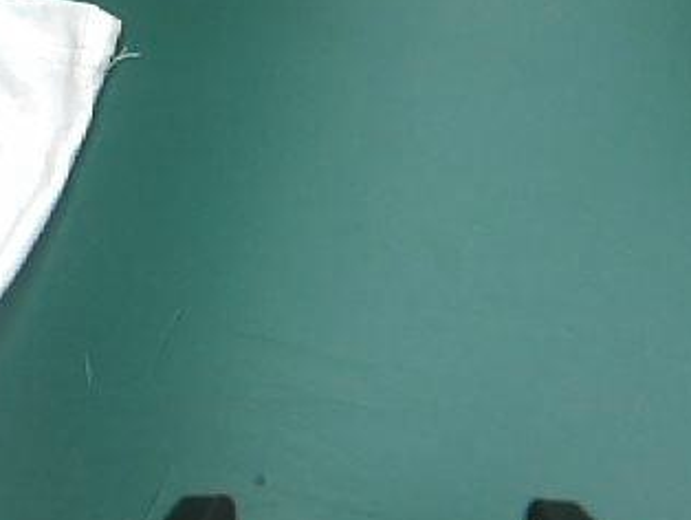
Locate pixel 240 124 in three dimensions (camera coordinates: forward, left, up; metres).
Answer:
(0.403, 0.039, 0.050)

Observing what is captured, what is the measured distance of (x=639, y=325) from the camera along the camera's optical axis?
370mm

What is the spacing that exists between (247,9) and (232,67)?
0.024 meters

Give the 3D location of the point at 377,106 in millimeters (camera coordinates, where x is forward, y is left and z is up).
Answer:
(402, -12, 56)

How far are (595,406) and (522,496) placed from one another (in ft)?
0.128

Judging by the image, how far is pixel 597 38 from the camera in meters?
0.404

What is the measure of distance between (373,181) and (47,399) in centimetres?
13.8

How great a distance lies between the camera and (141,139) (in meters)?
0.405

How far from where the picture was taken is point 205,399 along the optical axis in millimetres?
374

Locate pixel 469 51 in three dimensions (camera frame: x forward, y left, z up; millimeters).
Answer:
(406, -46, 77)

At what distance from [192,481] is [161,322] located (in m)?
0.057

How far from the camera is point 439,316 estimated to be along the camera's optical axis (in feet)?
1.235

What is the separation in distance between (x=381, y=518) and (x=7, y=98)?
20.3 centimetres

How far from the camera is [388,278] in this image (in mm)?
382

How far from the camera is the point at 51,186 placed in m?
0.397

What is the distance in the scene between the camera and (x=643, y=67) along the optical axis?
0.399m

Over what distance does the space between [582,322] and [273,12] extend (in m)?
0.165

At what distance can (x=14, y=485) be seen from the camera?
0.370 m
